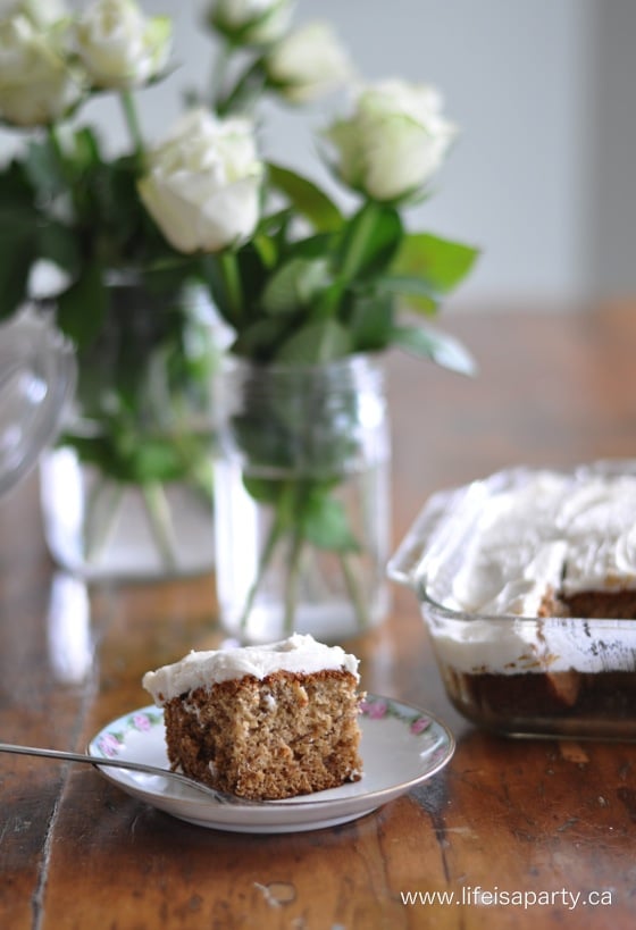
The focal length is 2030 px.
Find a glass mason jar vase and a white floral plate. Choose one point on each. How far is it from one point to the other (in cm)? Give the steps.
Glass mason jar vase: pixel (137, 442), depth ~ 119.4 cm
White floral plate: pixel (382, 780), depth ~ 85.5 cm
Offset across the image ~ 19.8 cm
Depth offset = 119.4 - 85.5 = 33.9 cm
Distance = sqrt(offset across the image**2 + depth offset**2) = sqrt(19.8**2 + 33.9**2) = 39.3 cm
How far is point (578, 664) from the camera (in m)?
0.895
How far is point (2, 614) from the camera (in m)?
1.160
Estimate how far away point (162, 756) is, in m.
0.885
